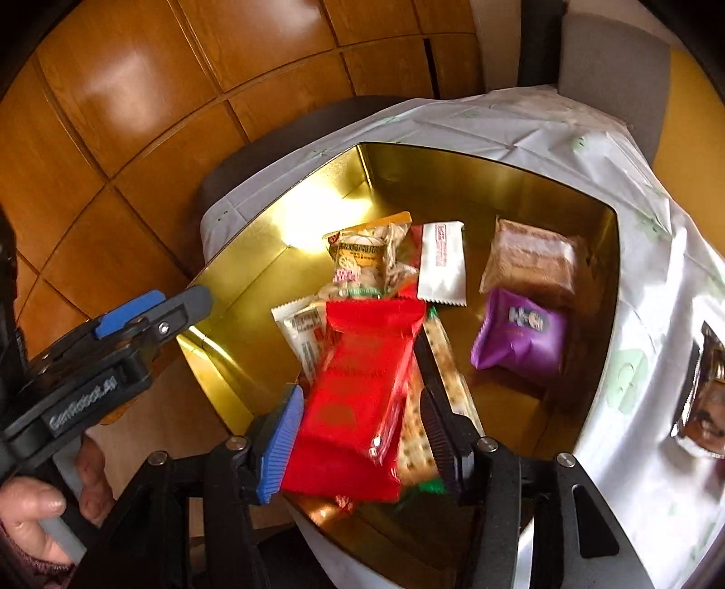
Input: Any idea how wide the red packet at (353, 410) is?
Output: 4.2 cm
Input: What's the z-distance of the red packet at (353, 410) from the camera?
Output: 11.5 cm
